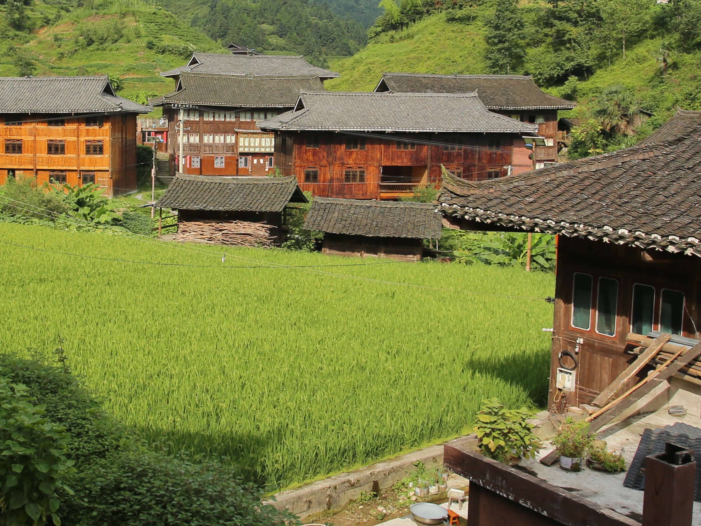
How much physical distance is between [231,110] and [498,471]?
35393mm

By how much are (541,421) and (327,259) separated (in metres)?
17.2

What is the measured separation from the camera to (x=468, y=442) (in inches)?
355

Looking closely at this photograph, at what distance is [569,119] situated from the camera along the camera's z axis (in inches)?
1971

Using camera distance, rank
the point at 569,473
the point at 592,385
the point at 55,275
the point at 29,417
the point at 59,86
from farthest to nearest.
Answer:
1. the point at 59,86
2. the point at 55,275
3. the point at 592,385
4. the point at 569,473
5. the point at 29,417

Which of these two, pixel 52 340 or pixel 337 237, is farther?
pixel 337 237

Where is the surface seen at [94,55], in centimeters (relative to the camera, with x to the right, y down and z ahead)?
(-2359, -1914, 7198)

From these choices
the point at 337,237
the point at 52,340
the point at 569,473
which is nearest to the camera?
the point at 569,473

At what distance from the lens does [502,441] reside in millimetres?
8366

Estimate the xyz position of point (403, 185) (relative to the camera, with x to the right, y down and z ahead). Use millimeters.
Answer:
(2155, -3594, 38480)

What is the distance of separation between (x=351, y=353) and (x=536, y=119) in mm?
35559

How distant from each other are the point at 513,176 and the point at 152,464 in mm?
7707

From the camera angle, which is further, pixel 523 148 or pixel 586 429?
pixel 523 148

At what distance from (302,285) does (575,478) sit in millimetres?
15746

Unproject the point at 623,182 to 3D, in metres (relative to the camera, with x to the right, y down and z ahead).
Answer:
(3.26, -1.04, 11.04)

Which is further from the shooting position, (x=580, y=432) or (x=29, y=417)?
(x=580, y=432)

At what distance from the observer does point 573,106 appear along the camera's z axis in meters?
49.8

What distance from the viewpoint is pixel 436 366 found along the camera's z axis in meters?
16.0

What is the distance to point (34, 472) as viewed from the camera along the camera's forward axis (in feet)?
20.7

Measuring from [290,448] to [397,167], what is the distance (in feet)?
92.6

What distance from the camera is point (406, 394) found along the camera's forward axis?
14.0m

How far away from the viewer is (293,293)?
22130 millimetres

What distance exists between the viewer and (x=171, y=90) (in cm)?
5339
